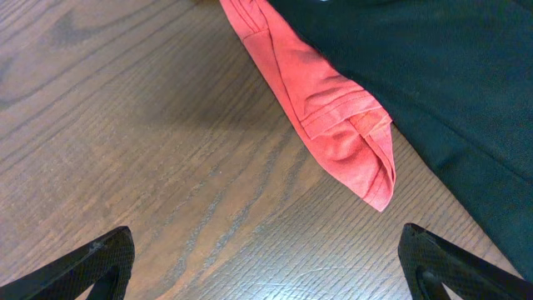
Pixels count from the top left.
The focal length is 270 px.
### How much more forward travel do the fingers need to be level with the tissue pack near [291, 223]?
There isn't a tissue pack in this view.

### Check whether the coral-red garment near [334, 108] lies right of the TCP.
Yes.

